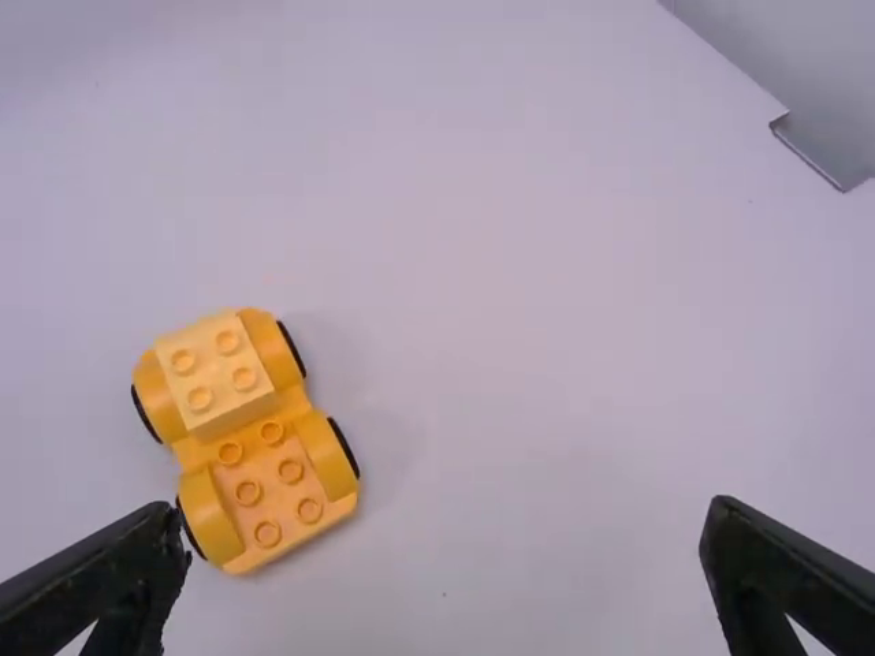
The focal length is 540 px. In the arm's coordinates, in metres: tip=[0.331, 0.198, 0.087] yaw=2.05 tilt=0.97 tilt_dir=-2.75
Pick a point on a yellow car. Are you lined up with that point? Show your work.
Yellow car: at (268, 479)
Spot straight below the gripper: (405, 584)
Offset right in the picture ≈ -0.052 m
Offset up in the picture ≈ 0.033 m
Picture right, in the arm's axes = (cos(yaw), sin(yaw)) = (cos(2.05), sin(2.05)) = (-0.461, 0.887)
Picture up, in the arm's axes = (-sin(yaw), cos(yaw)) = (-0.887, -0.461)
Move = offset right × picture right + offset up × picture up = -0.052 × (-0.461, 0.887) + 0.033 × (-0.887, -0.461) = (-0.005, -0.061) m
Target = tip + move = (0.331, 0.198) + (-0.005, -0.061) = (0.326, 0.137) m
Length of the move = √((-0.005)² + (-0.061)²) = 0.061 m
Lined up (within 0.02 m)? 0.061 ≥ 0.02, so no
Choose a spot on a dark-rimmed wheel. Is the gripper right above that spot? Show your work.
Dark-rimmed wheel: at (342, 438)
Spot straight below the gripper: (405, 584)
Offset right in the picture ≈ -0.026 m
Offset up in the picture ≈ 0.047 m
Picture right, in the arm's axes = (cos(yaw), sin(yaw)) = (cos(2.05), sin(2.05)) = (-0.461, 0.887)
Picture up, in the arm's axes = (-sin(yaw), cos(yaw)) = (-0.887, -0.461)
Move = offset right × picture right + offset up × picture up = -0.026 × (-0.461, 0.887) + 0.047 × (-0.887, -0.461) = (-0.030, -0.045) m
Target = tip + move = (0.331, 0.198) + (-0.030, -0.045) = (0.301, 0.153) m
Length of the move = √((-0.030)² + (-0.045)²) = 0.054 m
Lined up (within 0.02 m)? 0.054 ≥ 0.02, so no
